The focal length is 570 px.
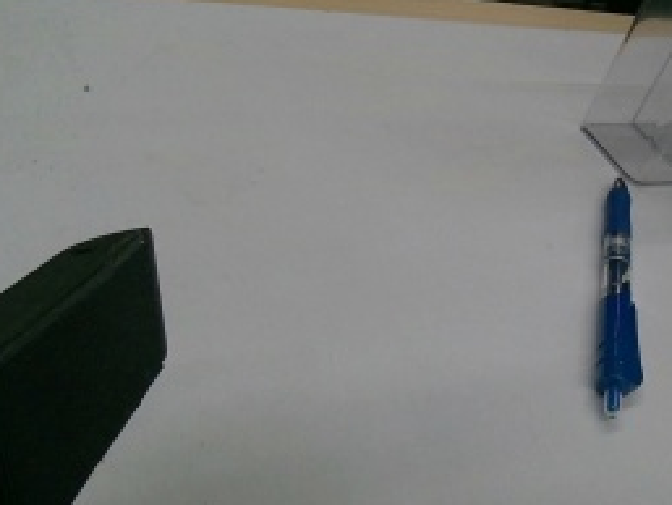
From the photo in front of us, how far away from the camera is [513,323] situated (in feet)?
0.70

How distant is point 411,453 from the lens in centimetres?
17.1

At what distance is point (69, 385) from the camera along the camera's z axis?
0.233ft

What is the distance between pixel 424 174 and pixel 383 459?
0.14 meters

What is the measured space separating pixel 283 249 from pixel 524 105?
0.20 meters

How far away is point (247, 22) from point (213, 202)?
0.17 metres

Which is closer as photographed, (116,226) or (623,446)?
(623,446)

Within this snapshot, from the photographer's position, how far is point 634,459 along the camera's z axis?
17.8 cm

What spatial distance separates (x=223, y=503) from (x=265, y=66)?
237 mm

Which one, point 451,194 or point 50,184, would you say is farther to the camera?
point 451,194

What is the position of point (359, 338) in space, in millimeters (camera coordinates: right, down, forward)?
(9, 30, 198)

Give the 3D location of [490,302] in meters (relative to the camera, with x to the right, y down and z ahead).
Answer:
(0.061, 0.020, 0.218)

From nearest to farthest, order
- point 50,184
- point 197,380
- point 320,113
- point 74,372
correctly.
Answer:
1. point 74,372
2. point 197,380
3. point 50,184
4. point 320,113

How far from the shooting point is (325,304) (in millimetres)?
207

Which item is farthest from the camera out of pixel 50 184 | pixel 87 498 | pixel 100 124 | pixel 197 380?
pixel 100 124

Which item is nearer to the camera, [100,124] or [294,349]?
[294,349]

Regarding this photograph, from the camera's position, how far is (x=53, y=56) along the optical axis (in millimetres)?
293

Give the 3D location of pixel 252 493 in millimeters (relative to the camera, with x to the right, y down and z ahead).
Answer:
(-22, 65, 158)

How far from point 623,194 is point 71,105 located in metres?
0.26

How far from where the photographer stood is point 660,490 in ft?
0.56

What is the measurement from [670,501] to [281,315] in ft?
0.46

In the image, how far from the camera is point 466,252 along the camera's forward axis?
0.775 ft

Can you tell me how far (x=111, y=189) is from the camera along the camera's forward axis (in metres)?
0.23
